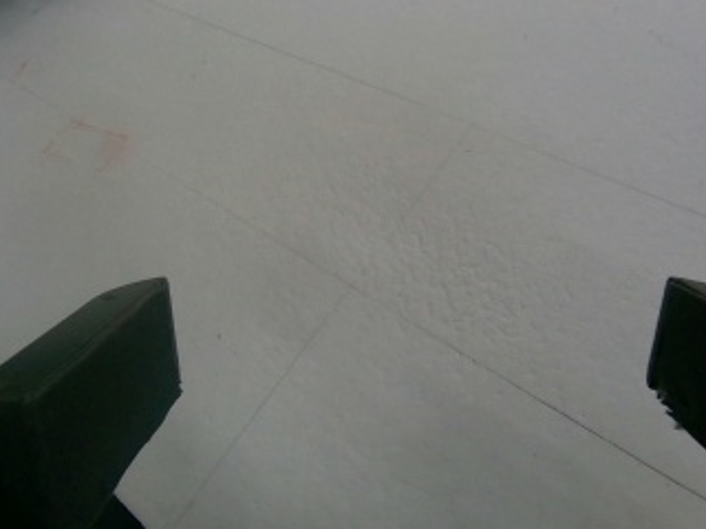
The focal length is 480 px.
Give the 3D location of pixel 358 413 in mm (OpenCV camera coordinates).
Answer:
(2, 52, 169)

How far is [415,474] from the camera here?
0.514 feet

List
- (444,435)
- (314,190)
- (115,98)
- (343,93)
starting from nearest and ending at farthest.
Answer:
1. (444,435)
2. (314,190)
3. (343,93)
4. (115,98)

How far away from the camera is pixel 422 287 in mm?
185

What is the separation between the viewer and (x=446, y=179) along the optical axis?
20.4cm

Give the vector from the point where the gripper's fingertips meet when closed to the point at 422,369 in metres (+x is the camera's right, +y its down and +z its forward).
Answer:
(0.013, 0.031, 0.059)

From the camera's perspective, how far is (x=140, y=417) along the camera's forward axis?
0.08 m

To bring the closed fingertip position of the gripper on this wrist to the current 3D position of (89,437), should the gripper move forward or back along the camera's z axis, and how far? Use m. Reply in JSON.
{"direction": "back", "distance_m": 0.045}

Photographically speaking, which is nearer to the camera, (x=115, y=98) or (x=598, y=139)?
(x=598, y=139)

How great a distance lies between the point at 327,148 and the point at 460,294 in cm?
9.4

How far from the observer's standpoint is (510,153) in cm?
20.5

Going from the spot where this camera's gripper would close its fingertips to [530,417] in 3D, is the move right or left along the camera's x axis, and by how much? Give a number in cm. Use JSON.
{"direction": "right", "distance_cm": 4.7}

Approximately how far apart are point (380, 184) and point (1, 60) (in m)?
0.27

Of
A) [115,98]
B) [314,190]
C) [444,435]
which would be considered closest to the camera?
[444,435]

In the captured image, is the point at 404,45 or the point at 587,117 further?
the point at 404,45

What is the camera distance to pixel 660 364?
0.09 metres

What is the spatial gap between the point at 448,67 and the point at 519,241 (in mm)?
102

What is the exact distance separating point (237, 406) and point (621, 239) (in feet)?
0.52

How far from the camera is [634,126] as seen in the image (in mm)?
200

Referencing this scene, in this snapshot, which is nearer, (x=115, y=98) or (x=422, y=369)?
(x=422, y=369)

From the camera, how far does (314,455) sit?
16.5cm

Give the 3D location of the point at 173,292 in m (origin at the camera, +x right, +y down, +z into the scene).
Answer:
(-0.076, 0.012, 0.206)

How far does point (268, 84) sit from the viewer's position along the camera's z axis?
0.825 ft

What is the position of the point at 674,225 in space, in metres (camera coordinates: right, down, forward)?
(0.122, -0.015, 0.177)

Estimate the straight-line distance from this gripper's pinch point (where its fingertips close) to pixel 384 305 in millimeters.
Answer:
73

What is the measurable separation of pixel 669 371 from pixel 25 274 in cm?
25.2

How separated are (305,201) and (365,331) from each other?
0.07 metres
